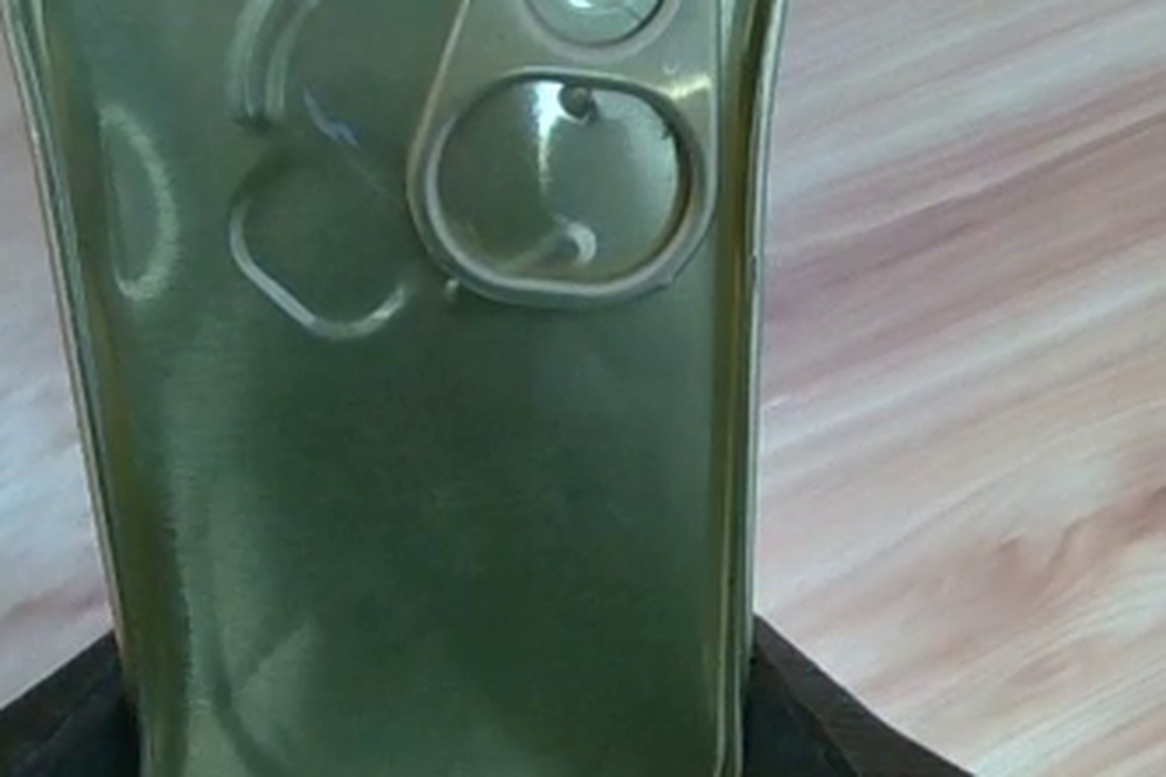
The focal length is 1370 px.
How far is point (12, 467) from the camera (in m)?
0.165
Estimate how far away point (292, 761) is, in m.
0.116
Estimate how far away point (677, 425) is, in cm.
11.1
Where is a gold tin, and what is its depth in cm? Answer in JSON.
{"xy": [397, 19], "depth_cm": 9.8}
